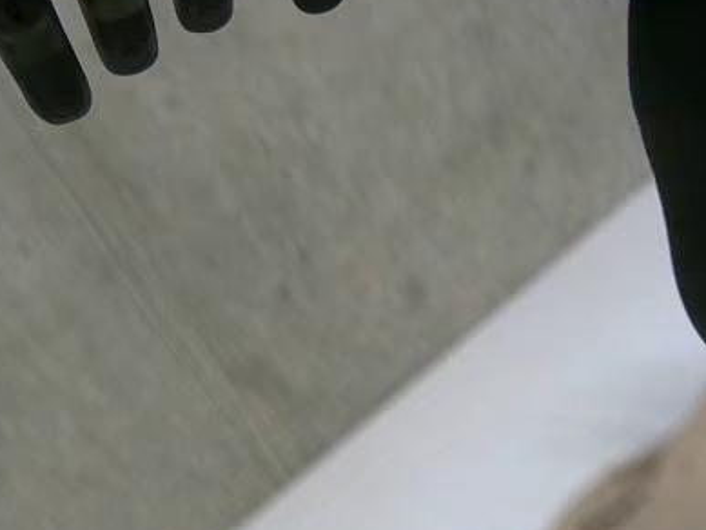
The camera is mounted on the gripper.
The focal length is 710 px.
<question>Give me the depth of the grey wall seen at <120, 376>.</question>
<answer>approximately 24.1 in</answer>
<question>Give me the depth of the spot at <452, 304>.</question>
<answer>approximately 29.2 in</answer>
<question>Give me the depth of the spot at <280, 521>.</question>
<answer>approximately 23.8 in</answer>
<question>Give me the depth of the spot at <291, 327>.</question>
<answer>approximately 26.5 in</answer>
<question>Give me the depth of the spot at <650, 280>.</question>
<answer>approximately 23.6 in</answer>
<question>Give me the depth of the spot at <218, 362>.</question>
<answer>approximately 25.4 in</answer>
